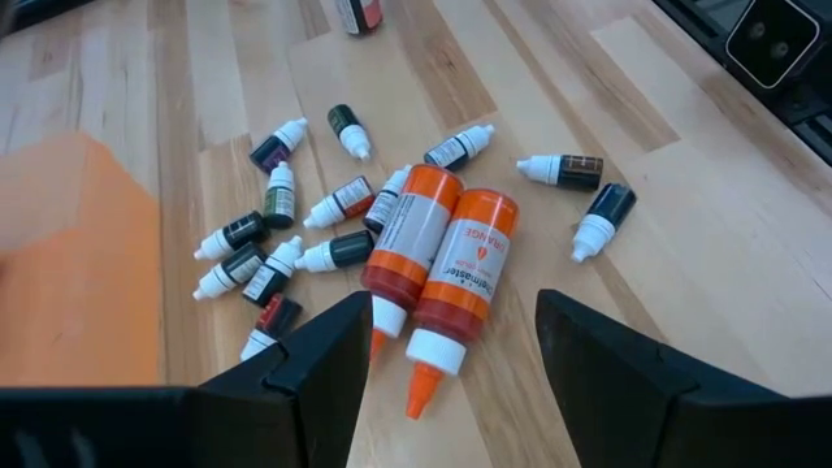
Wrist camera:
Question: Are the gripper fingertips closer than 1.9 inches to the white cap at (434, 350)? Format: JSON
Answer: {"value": false}

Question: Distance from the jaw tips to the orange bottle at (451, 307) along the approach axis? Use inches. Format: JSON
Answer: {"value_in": 3.2}

